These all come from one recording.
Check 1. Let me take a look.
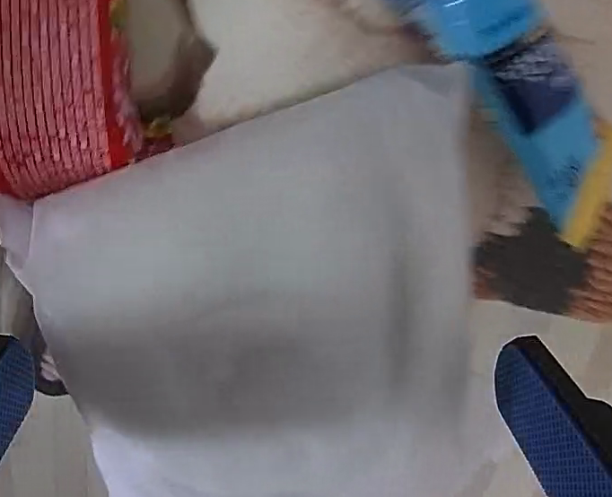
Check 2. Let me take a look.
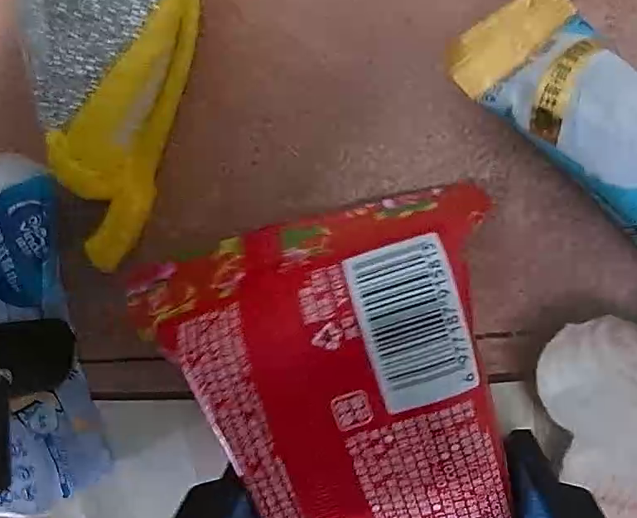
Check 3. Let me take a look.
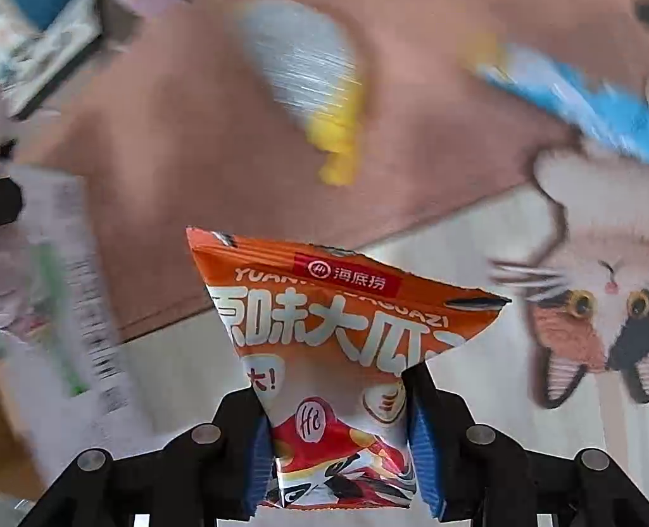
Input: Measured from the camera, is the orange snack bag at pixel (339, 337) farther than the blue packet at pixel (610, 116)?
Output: no
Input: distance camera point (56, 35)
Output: 26.6 inches
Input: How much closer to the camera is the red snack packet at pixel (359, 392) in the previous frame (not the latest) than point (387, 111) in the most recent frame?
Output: 4.5 inches
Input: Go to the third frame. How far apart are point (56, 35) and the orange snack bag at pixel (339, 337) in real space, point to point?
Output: 41.9 inches
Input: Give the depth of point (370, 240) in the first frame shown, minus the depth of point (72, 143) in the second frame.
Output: 1.1 inches
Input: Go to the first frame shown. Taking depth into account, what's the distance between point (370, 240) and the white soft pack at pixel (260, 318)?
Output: 1.3 inches
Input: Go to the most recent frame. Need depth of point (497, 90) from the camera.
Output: 7.4 inches
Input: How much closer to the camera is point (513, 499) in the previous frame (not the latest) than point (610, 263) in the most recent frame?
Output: 3.1 inches
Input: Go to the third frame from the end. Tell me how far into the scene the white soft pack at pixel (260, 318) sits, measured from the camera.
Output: 5.2 inches
